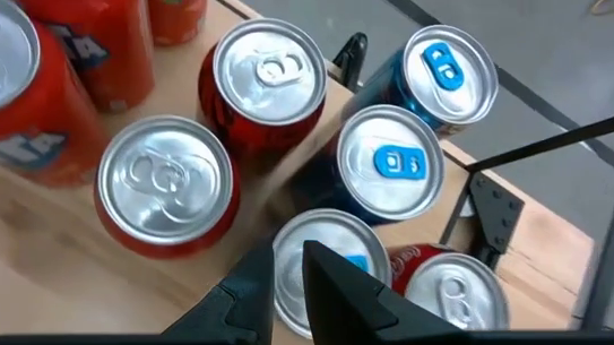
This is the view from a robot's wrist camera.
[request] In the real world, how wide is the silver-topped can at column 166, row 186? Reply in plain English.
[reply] Around 5.6 cm, I'd say.
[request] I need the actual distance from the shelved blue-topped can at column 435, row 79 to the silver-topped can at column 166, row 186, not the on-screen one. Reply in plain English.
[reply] Just about 13.2 cm.
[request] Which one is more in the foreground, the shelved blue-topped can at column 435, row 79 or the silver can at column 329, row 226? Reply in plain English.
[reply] It's the silver can.
